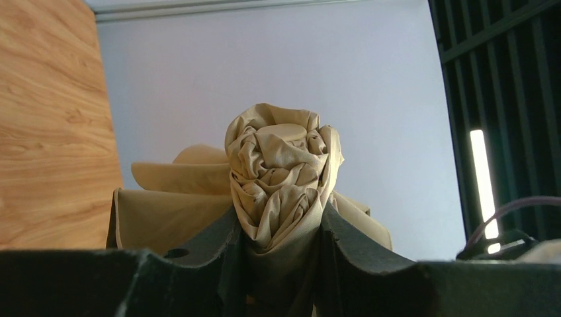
If I'm looking through this camera, how far away is the spot at pixel (x=360, y=170)? In cm, please.
Answer:
82.3 centimetres
What is the distance between the spot at pixel (x=279, y=164) and the spot at pixel (x=125, y=100), measured point to point? In cm, please.
Answer:
76.6 centimetres
Of the two, the spot at pixel (x=136, y=137) and the spot at pixel (x=193, y=203), which one is farther back?
Answer:
the spot at pixel (x=136, y=137)
Which is further into the scene, the spot at pixel (x=125, y=100) or the spot at pixel (x=279, y=164)?
Answer:
the spot at pixel (x=125, y=100)
Depth reading at the spot at pixel (x=438, y=77)? In cm, please.
Answer:
85.7 centimetres
The spot at pixel (x=341, y=131) is how far from the camera? In cm, please.
Answer:
81.7 centimetres
I'd like to know the distance between the spot at pixel (x=136, y=137) and the spot at pixel (x=360, y=170). In cm, please.
Answer:
61.3 centimetres
Compute the norm of the vector from the spot at pixel (x=438, y=77) to the spot at pixel (x=341, y=131). In cm, please.
Answer:
34.8 centimetres
